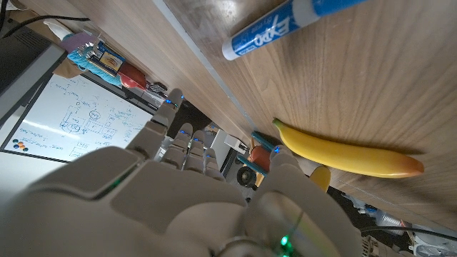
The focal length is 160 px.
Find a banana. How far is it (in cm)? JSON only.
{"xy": [376, 163], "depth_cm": 19.6}
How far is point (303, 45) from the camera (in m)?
0.12
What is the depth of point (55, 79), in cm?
132.1
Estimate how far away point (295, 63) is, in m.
0.14
